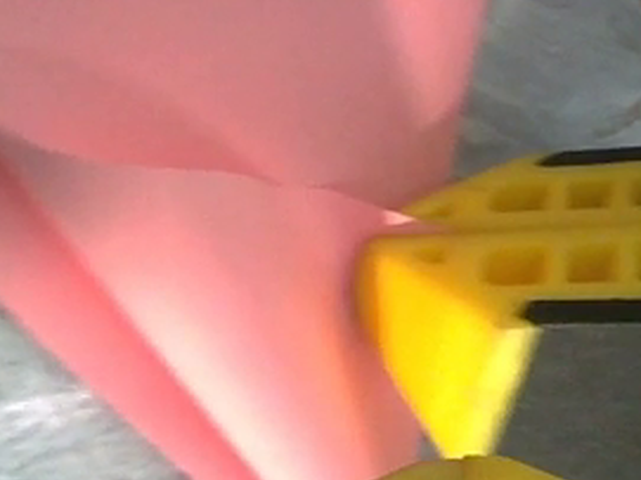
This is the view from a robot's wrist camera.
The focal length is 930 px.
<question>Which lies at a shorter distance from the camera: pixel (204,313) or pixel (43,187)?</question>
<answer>pixel (43,187)</answer>
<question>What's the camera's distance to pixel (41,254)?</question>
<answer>12.8 centimeters</answer>
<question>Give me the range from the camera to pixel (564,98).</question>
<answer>19.6 centimeters</answer>
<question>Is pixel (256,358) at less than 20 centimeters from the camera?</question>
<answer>yes</answer>
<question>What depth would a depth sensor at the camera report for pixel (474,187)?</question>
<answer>16.4 centimeters</answer>
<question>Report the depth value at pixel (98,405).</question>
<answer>14.0 centimeters</answer>
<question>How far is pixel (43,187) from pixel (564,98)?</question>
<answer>11.5 centimeters</answer>
